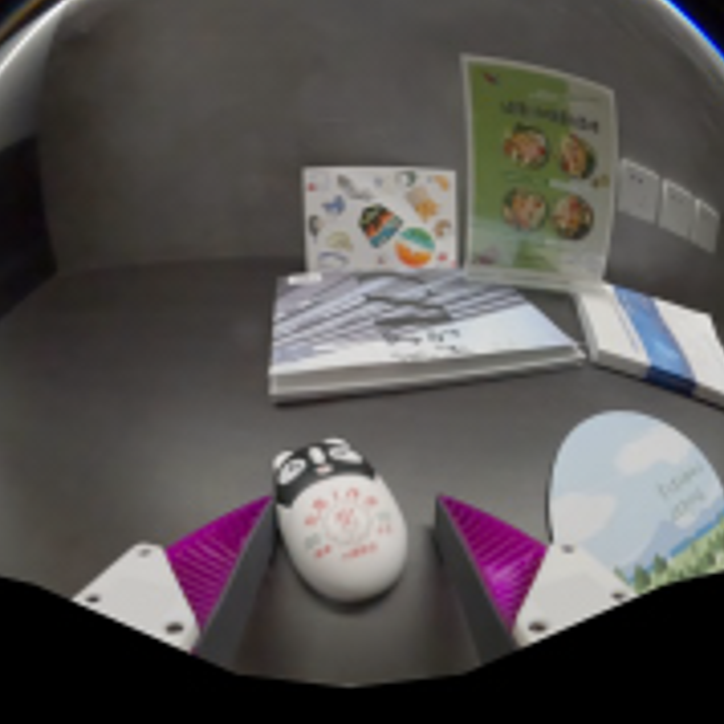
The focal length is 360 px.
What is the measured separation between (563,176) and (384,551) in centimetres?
46.2

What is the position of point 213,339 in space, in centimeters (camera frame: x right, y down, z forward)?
(-16.0, -2.4, 36.0)

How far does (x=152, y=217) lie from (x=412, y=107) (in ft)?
1.593

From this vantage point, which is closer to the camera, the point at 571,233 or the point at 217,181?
the point at 571,233

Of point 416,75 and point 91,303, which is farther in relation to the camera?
point 91,303

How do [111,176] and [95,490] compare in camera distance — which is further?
[111,176]

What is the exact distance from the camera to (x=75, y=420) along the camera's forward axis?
249mm

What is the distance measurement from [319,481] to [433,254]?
41.0 centimetres

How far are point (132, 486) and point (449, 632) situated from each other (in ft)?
0.735

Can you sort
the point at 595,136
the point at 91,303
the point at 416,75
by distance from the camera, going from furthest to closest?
the point at 91,303, the point at 416,75, the point at 595,136

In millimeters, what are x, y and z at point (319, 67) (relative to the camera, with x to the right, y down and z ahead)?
(-57, -426, 375)

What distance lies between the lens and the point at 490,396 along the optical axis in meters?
0.288

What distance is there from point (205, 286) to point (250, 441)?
12.61 inches

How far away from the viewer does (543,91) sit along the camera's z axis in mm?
294

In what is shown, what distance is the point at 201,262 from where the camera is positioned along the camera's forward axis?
0.566 m

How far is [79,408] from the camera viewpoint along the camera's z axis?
26.2 centimetres

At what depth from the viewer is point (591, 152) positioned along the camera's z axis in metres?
0.325

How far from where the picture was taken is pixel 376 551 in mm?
132

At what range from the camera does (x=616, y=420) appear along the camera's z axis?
0.254 metres

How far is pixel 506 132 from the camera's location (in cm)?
34.2

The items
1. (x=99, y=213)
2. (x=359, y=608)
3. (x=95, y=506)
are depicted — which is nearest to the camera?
(x=359, y=608)

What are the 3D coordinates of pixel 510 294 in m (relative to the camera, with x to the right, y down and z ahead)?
(0.191, -0.086, 0.425)

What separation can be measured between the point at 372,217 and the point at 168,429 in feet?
1.213
